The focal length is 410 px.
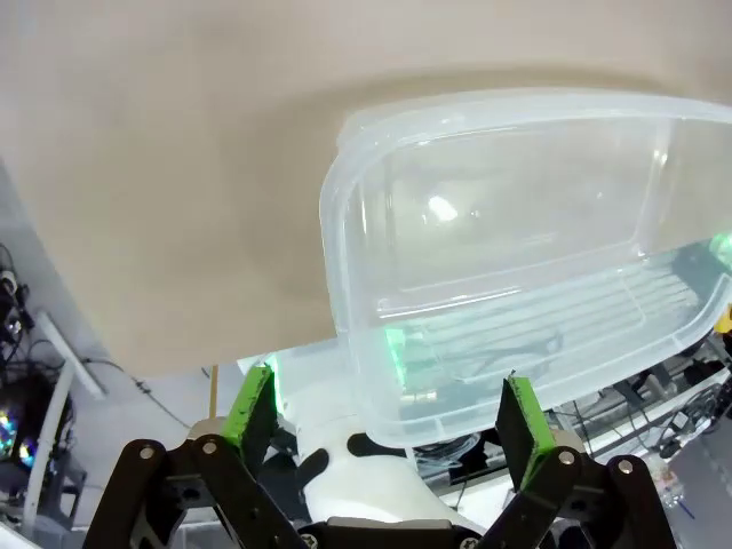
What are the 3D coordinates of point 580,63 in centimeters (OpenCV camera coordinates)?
(14.4, -14.6, 22.5)

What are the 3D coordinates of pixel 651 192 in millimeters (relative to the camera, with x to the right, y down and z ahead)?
(256, -79, 305)

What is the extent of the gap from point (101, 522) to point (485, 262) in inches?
11.62

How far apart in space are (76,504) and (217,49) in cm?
266.3

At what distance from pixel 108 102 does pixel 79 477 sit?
2544 mm

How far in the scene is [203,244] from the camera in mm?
255

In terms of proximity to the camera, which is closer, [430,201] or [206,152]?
[206,152]

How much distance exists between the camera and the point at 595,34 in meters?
0.213

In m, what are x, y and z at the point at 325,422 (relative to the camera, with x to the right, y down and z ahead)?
(-0.039, 0.137, 0.384)

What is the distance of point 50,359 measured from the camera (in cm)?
137.6

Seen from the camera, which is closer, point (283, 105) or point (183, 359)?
point (283, 105)

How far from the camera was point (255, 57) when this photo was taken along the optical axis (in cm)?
19.4

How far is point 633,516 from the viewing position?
69mm

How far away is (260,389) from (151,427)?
198.1cm

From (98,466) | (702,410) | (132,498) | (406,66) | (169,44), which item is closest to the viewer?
(132,498)

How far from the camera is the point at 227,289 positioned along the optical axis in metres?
0.279

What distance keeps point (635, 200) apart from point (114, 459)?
8.007ft

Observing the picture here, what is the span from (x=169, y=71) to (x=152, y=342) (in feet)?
0.664

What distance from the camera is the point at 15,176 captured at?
0.192 metres

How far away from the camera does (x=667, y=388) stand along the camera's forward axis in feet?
2.582

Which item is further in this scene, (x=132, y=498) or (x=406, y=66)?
(x=406, y=66)

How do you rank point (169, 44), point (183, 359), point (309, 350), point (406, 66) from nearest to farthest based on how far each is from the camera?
point (169, 44)
point (406, 66)
point (183, 359)
point (309, 350)

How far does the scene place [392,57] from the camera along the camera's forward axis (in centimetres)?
20.8
